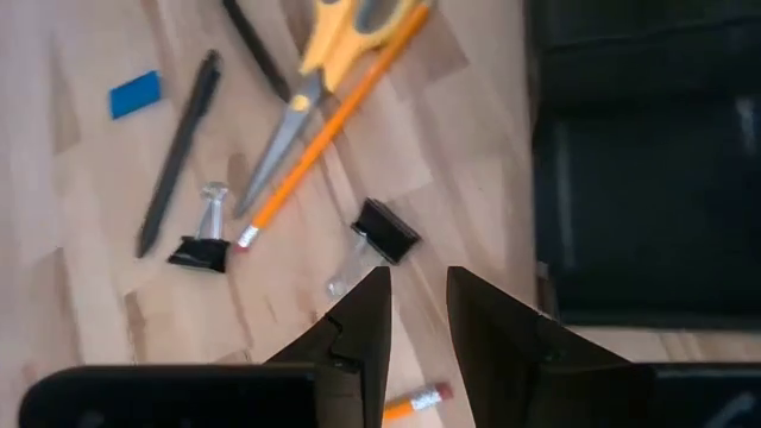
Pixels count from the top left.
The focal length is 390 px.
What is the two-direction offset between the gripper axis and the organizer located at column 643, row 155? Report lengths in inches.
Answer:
You'd move 4.1 inches right and 0.8 inches up.
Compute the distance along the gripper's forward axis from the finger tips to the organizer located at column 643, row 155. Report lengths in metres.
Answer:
The organizer located at column 643, row 155 is 0.074 metres ahead.
